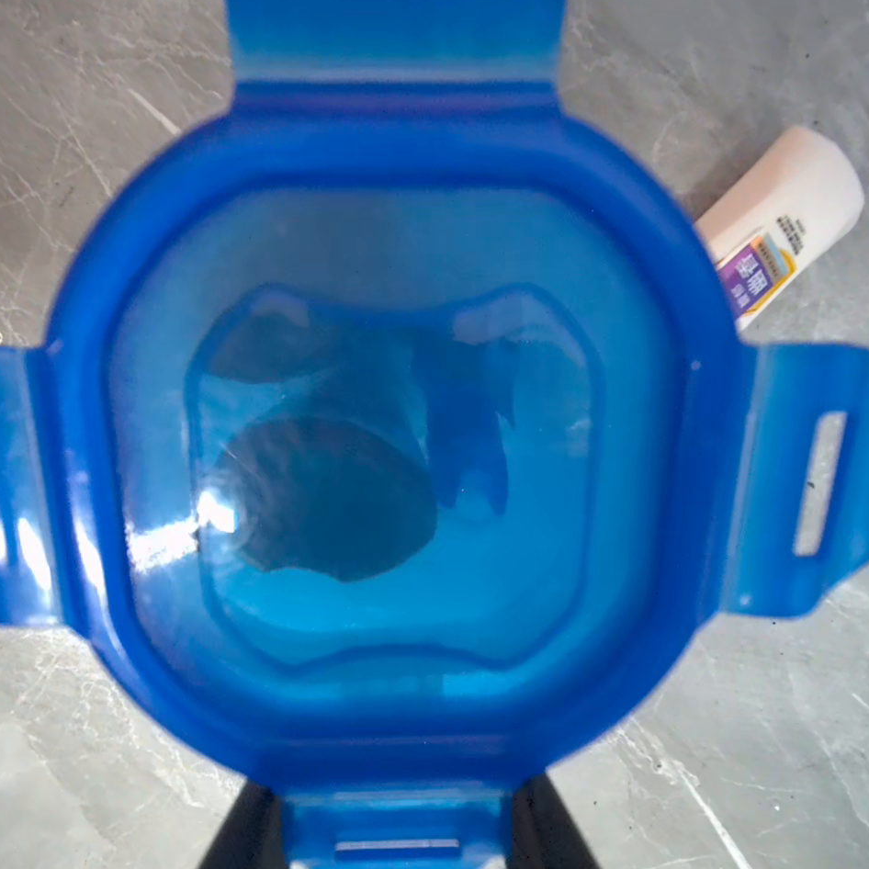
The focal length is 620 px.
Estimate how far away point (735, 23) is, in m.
0.212
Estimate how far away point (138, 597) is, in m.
0.077
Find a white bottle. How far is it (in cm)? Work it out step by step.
Pixel: (794, 203)
Edge pixels: (738, 181), (811, 261)
Size in pixels = √((811 − 738)² + (261 − 181)²) = 108 px
Physical size ≈ 3.4 cm
Depth = focal length × physical size ÷ size in pixels = 620 × 3.4 ÷ 108 = 19.5 cm
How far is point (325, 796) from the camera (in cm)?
8.3
